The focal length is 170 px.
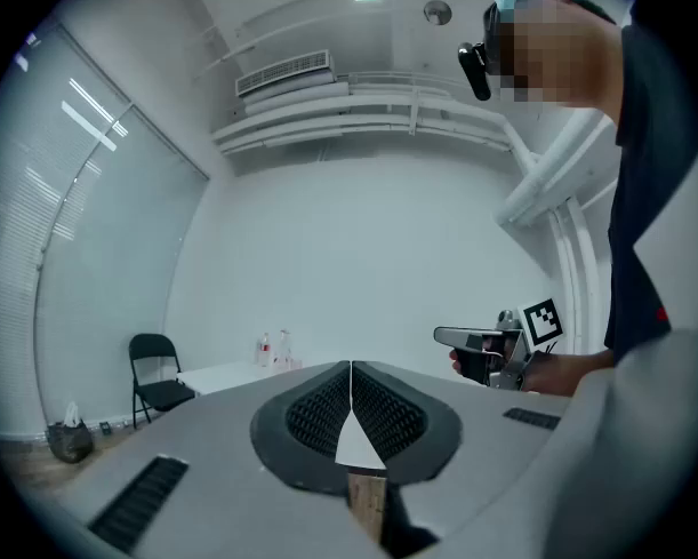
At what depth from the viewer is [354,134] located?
5.362 feet

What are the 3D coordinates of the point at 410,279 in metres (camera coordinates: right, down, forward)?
(0.423, 0.001, 1.143)

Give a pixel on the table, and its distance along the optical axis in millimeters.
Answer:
(230, 376), 818 millimeters

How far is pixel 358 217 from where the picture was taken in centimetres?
132.4

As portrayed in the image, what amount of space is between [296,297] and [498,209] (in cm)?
185.6

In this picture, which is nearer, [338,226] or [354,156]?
[338,226]

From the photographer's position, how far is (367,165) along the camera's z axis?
146.7cm

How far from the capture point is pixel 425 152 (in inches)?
56.07

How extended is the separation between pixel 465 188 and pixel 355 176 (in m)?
1.008

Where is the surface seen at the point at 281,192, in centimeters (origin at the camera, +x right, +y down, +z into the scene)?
(-66.8, -85.9, 153.4)

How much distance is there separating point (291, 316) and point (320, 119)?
1701 millimetres

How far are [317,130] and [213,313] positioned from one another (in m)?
1.945

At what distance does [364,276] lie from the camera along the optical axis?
119.6cm

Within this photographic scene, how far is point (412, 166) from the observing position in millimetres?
1395

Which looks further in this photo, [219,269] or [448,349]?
[219,269]

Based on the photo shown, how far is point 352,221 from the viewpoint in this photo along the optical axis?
132.4 centimetres

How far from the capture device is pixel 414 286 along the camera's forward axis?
3.698 feet

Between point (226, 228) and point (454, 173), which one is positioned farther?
point (226, 228)
